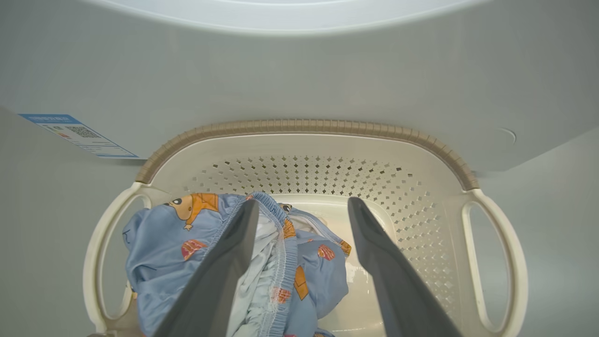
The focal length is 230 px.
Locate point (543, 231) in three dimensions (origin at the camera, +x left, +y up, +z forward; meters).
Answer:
(-0.425, -0.091, 0.377)

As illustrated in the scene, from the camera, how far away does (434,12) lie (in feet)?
0.363

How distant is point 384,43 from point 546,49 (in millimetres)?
89

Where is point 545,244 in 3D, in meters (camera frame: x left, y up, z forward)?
(-0.422, -0.110, 0.370)

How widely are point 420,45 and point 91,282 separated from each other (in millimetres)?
283

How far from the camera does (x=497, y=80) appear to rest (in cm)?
14.6

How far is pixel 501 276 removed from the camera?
1.112ft

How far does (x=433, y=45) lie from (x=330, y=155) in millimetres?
130

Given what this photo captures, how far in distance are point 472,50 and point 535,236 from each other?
16.75 inches

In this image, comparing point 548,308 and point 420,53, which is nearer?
point 420,53

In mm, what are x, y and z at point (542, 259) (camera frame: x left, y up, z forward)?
(-406, -133, 360)

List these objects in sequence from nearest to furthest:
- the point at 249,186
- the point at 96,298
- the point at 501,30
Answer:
the point at 501,30
the point at 96,298
the point at 249,186

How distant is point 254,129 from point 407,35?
0.140m

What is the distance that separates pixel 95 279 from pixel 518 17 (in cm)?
31.5

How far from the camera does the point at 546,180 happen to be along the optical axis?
0.411m

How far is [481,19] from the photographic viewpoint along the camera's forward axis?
110 mm

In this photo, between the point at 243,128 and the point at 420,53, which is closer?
the point at 420,53

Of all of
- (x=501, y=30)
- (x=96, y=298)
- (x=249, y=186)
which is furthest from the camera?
(x=249, y=186)

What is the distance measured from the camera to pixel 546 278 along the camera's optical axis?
351mm

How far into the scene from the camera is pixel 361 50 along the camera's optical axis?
14.2cm

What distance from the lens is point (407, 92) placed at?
6.82 inches

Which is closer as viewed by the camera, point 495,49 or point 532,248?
point 495,49

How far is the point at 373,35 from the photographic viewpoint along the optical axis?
0.425 feet
